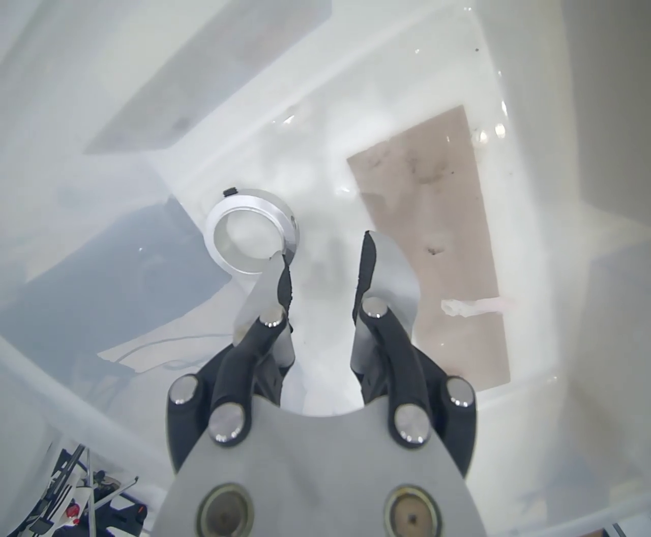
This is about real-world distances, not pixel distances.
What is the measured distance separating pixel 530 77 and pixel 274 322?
152 millimetres

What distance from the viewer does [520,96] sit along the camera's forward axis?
0.344 ft

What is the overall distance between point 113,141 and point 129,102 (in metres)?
0.021

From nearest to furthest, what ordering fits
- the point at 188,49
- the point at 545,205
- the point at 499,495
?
the point at 188,49 < the point at 545,205 < the point at 499,495

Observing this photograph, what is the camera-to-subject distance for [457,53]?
0.098m

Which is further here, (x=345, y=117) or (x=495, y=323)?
(x=495, y=323)

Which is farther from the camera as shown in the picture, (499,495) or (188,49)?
(499,495)

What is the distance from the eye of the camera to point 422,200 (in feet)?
0.414

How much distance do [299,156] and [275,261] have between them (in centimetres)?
5.2

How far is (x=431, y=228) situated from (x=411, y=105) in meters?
0.062

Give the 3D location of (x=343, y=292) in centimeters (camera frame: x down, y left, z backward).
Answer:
(2.1, -1.2, -15.3)

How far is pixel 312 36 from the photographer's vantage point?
0.096m

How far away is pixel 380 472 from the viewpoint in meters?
0.049

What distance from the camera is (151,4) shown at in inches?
3.51

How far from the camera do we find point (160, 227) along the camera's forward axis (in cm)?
13.4

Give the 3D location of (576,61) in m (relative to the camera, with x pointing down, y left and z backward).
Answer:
(-0.090, -0.114, -0.097)

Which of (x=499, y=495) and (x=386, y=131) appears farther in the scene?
(x=499, y=495)

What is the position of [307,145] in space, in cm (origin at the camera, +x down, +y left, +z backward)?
(-5.3, 0.8, -11.5)

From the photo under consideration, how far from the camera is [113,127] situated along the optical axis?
11.1cm

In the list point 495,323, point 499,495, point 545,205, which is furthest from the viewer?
point 499,495

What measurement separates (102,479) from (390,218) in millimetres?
2685

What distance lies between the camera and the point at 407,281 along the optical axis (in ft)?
0.308

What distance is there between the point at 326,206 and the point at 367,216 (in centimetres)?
2.3
